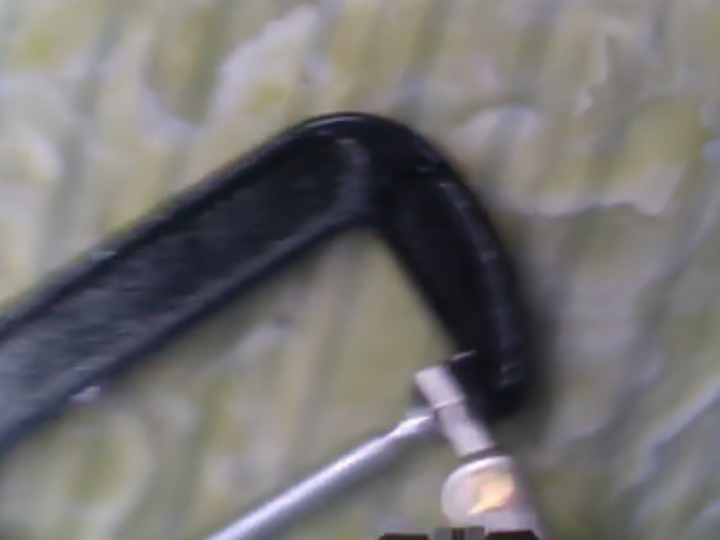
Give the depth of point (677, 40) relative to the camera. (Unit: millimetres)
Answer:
359 millimetres
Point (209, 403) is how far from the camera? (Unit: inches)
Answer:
15.8 inches
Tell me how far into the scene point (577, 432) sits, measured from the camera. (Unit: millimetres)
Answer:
380 millimetres
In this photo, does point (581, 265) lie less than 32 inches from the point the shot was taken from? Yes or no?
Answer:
Yes
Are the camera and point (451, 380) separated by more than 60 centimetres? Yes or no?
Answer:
No
